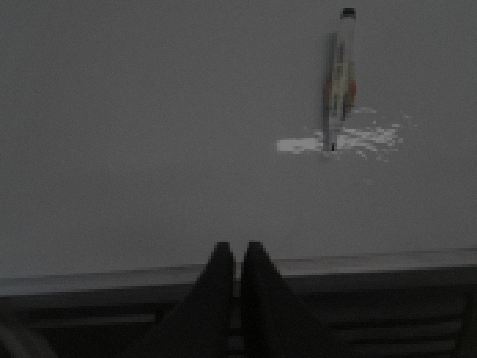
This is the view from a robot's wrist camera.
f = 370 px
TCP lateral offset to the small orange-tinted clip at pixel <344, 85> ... 0.106m to the right
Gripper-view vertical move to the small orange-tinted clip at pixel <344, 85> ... up
